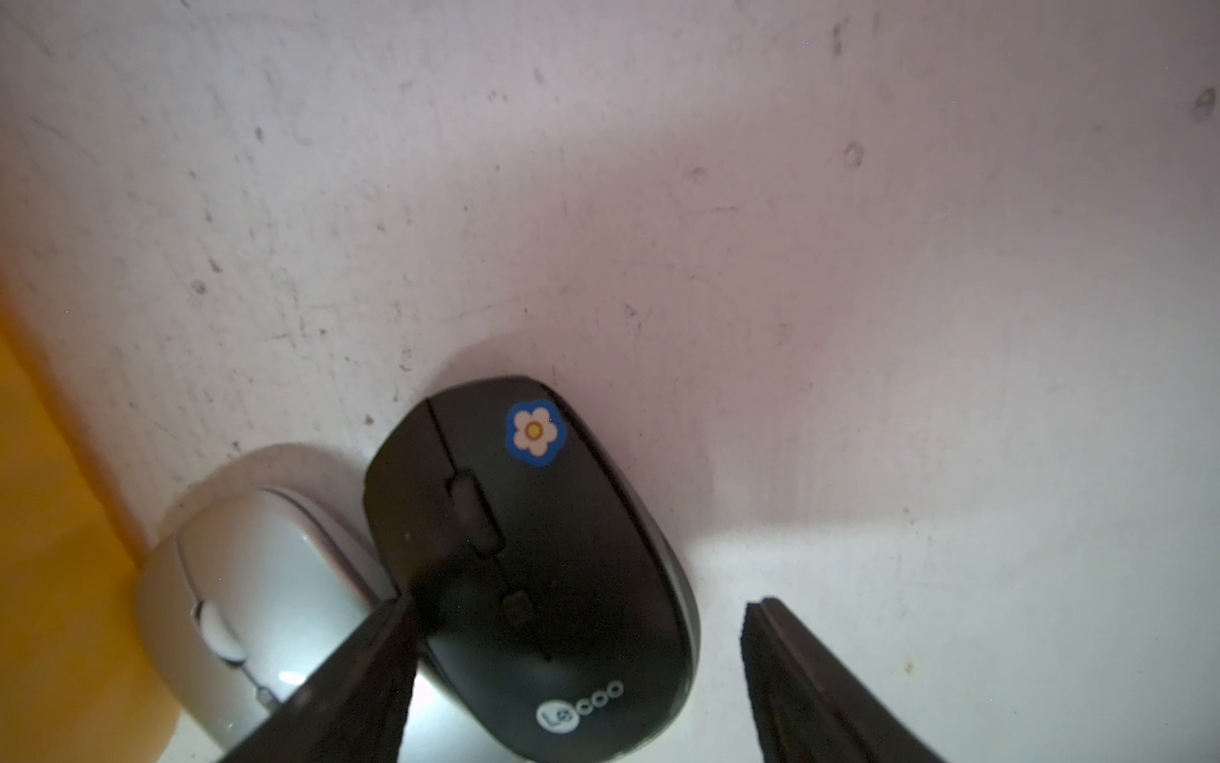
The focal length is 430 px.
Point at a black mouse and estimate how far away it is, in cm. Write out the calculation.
Location: (518, 538)
Opposite edges: (426, 641), (640, 502)
Apparent size = sqrt((640 - 426)^2 + (641 - 502)^2) = 255 px
Actual size ≈ 5.4 cm
Distance from the camera = focal length * actual size / apparent size = 430 * 5.4 / 255 = 9.1 cm
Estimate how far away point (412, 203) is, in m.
0.093
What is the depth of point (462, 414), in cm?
8.8
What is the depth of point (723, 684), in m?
0.135
